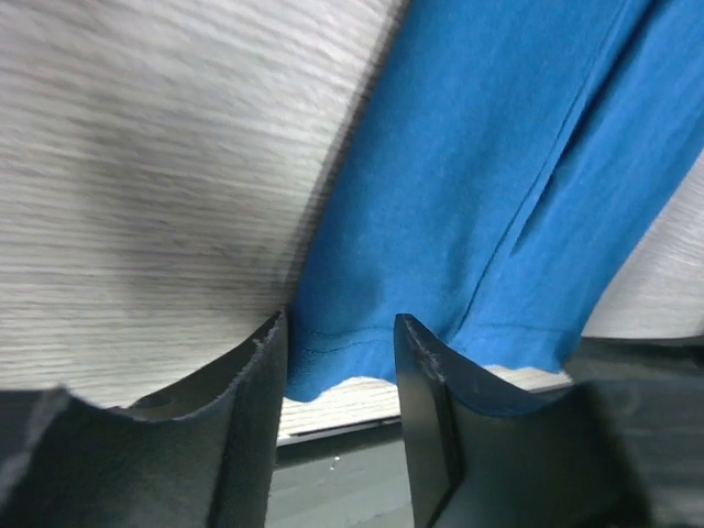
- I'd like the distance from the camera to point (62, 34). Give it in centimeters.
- 8.2 cm.
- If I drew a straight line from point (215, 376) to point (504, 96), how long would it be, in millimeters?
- 127 mm.
